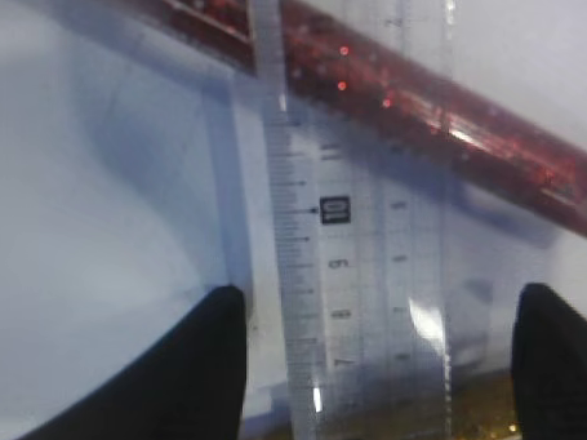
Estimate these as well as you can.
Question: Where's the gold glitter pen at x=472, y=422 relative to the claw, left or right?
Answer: Right.

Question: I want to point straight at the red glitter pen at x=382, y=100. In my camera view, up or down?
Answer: Up.

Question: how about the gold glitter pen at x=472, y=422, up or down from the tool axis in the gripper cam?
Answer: Down.

